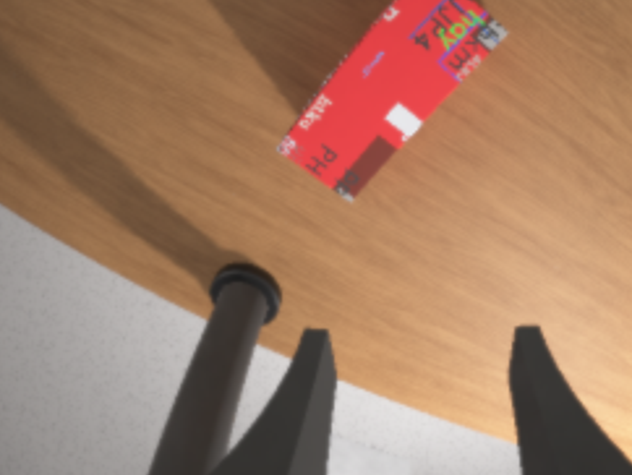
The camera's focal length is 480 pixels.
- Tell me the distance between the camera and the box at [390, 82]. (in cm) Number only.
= 34.7
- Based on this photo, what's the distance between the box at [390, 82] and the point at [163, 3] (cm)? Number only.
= 25.3
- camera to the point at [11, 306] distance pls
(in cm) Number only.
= 172.1
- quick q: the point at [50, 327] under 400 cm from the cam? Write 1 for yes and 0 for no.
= 1
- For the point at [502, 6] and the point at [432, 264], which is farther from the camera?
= point at [432, 264]
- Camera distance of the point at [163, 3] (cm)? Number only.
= 42.6
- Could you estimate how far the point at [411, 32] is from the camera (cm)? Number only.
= 32.5
